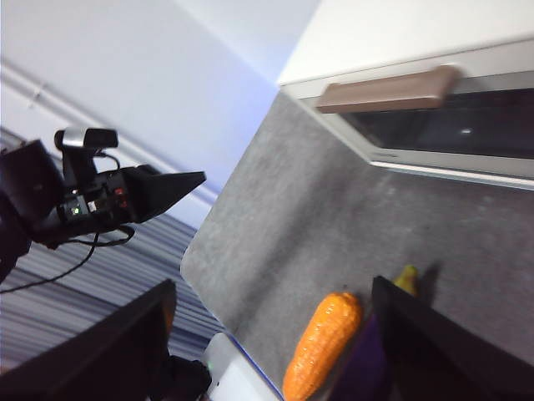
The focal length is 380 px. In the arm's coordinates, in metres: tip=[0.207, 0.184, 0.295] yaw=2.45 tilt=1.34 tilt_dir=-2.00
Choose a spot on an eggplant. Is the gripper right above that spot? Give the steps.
Eggplant: pixel (371, 359)
Going straight down, the gripper lands: below the image
Error right in the image ≈ -0.112 m
Error up in the image ≈ 0.093 m
Image right, in the arm's axes = (cos(yaw), sin(yaw)) = (cos(2.45), sin(2.45)) = (-0.770, 0.638)
Image up, in the arm's axes = (-sin(yaw), cos(yaw)) = (-0.638, -0.770)
Move = error right × image right + error up × image up = -0.112 × (-0.770, 0.638) + 0.093 × (-0.638, -0.770) = (0.027, -0.143) m
Goal = tip + move = (0.207, 0.184) + (0.027, -0.143) = (0.234, 0.041) m
Length of the move = √(0.027² + (-0.143)²) = 0.146 m
Lined up (within 0.02 m)? 0.146 ≥ 0.02, so no
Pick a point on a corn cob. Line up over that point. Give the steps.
Corn cob: pixel (326, 342)
Going straight down, the gripper lands: below the image
Error right in the image ≈ -0.164 m
Error up in the image ≈ 0.130 m
Image right, in the arm's axes = (cos(yaw), sin(yaw)) = (cos(2.45), sin(2.45)) = (-0.770, 0.638)
Image up, in the arm's axes = (-sin(yaw), cos(yaw)) = (-0.638, -0.770)
Move = error right × image right + error up × image up = -0.164 × (-0.770, 0.638) + 0.130 × (-0.638, -0.770) = (0.043, -0.205) m
Goal = tip + move = (0.207, 0.184) + (0.043, -0.205) = (0.250, -0.021) m
Length of the move = √(0.043² + (-0.205)²) = 0.209 m
Lined up before the move (within 0.02 m)? 0.209 ≥ 0.02, so no
